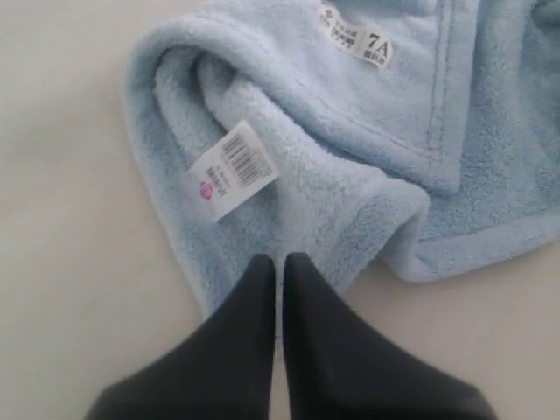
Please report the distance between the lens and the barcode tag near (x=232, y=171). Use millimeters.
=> Somewhere near 210 mm.
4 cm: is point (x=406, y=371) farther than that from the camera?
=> Yep.
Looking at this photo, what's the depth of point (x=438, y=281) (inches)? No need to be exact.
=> That's 9 in.
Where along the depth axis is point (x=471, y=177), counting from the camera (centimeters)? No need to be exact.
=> I'd say 25 cm.
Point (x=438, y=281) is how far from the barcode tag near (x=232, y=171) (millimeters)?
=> I'd say 120 mm.
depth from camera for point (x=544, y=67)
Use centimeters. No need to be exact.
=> Somewhere near 28 cm.
